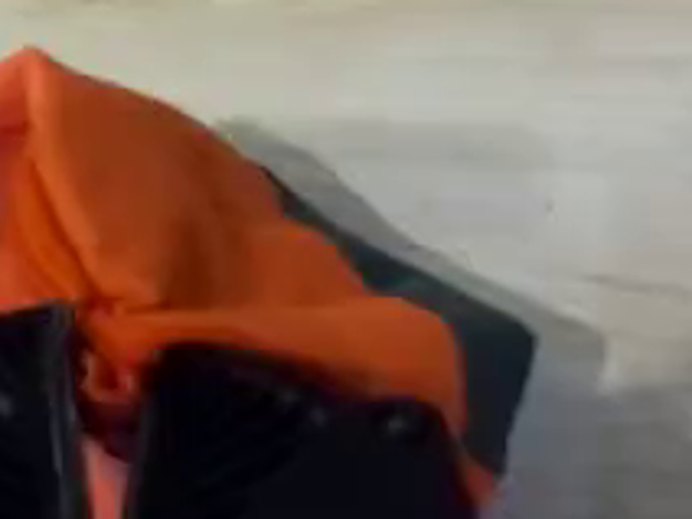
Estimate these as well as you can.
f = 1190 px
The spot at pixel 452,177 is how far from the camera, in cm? About 33.1 centimetres
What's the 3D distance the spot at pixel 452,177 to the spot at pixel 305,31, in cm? About 6.2 centimetres
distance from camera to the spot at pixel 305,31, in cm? About 35.0 centimetres
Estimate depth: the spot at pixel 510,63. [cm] About 33.3 centimetres
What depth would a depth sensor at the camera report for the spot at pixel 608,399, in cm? About 31.2 centimetres
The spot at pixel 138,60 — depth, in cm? About 36.3 centimetres
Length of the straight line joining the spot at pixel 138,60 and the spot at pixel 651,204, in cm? About 15.2 centimetres
